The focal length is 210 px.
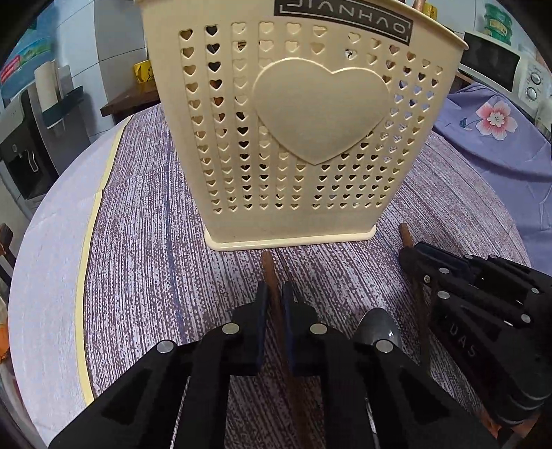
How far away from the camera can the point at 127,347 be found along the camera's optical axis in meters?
0.096

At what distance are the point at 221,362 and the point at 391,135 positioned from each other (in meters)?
0.121

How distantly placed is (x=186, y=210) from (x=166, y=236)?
0.030m

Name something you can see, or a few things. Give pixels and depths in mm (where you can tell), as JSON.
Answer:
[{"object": "yellow strip", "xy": [80, 295]}, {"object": "metal spoon bowl", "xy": [378, 324], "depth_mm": 95}, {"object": "cream perforated utensil holder", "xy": [293, 137], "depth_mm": 86}, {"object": "brown wooden handle", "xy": [269, 267], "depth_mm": 140}]

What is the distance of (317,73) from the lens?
6.3cm

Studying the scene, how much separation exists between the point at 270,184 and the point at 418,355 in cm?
14.5

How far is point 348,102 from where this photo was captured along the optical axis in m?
0.072

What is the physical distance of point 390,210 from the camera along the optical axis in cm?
18.0

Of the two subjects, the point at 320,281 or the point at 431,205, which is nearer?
the point at 320,281

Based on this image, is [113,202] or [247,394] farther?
[113,202]

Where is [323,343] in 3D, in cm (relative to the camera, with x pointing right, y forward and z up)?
(1.7, 6.8, -4.3)

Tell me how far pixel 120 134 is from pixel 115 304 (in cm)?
29.1

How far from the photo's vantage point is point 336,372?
0.054 m

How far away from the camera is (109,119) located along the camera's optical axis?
56.9cm

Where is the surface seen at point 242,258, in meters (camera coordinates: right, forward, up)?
(-0.023, 0.144, -0.023)

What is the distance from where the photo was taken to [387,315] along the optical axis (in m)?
0.098

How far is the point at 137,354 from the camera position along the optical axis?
0.310 feet

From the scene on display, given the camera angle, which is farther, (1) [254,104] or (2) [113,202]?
(2) [113,202]
